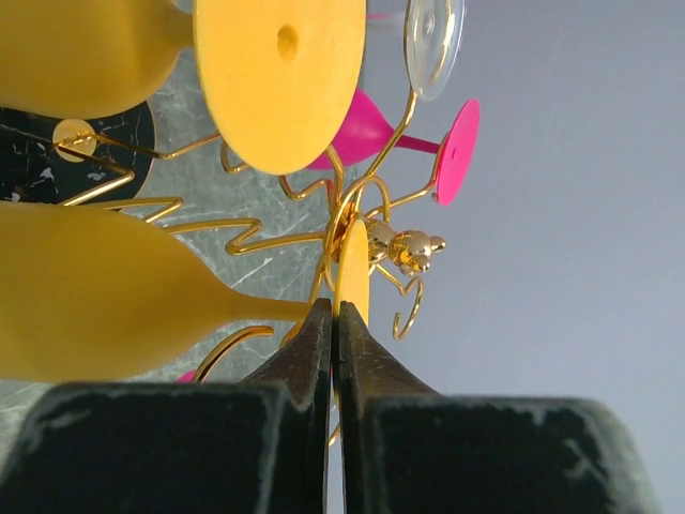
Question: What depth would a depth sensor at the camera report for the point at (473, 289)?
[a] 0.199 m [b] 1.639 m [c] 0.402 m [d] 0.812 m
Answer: d

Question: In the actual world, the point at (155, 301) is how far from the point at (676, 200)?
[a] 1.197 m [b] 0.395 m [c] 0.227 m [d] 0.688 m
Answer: d

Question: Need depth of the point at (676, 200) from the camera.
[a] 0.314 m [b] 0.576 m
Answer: b

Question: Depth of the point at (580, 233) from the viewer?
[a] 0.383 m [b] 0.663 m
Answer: b

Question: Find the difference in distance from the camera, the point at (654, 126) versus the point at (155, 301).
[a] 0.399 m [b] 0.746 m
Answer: a

